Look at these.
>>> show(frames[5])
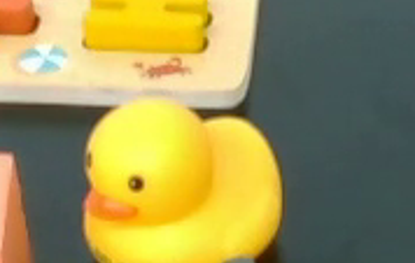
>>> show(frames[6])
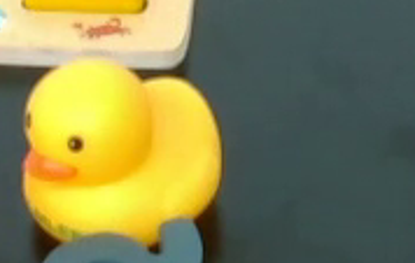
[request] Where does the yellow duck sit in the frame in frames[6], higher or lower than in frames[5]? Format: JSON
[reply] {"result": "higher"}
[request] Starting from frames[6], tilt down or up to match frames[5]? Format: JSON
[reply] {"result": "up"}
